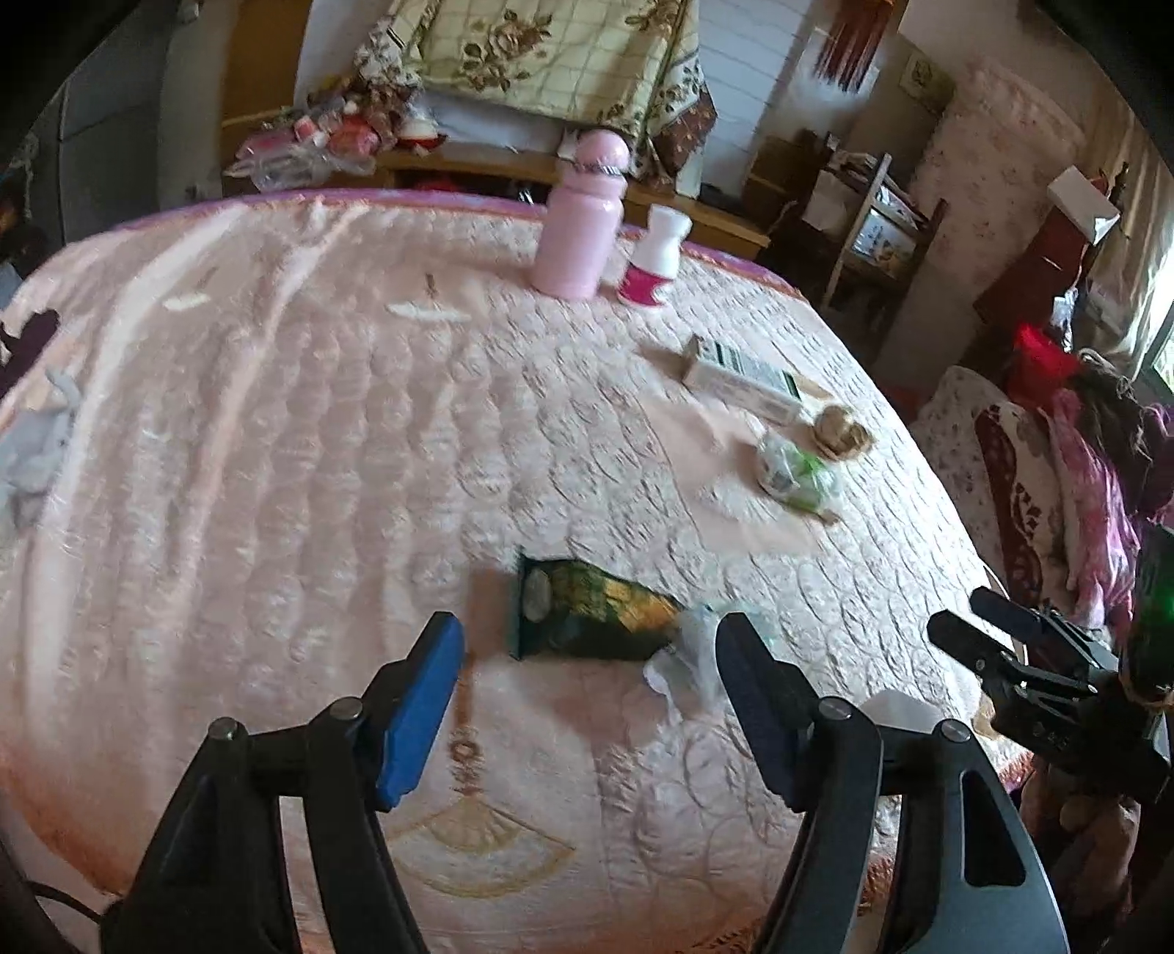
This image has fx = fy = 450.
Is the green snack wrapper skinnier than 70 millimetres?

yes

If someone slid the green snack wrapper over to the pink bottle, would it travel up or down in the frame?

up

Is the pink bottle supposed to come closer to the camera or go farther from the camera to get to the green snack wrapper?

closer

